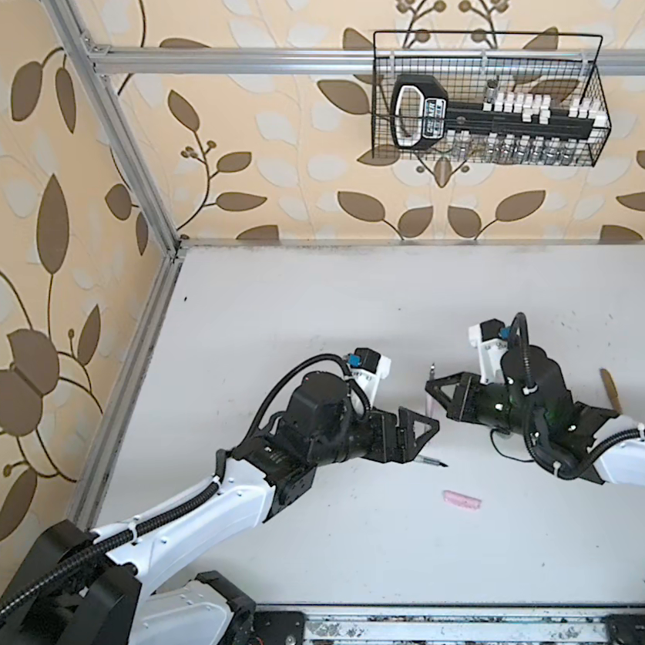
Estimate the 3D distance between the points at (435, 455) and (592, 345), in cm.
37.4
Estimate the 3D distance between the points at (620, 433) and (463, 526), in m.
0.363
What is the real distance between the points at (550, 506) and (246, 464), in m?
0.488
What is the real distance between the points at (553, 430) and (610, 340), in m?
0.445
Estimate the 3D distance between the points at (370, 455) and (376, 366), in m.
0.117
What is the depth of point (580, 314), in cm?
110.4
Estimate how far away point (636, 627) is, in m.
0.763
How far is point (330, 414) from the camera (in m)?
0.659
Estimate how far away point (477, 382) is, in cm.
76.1
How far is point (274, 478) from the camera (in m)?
0.622
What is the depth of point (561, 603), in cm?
78.4
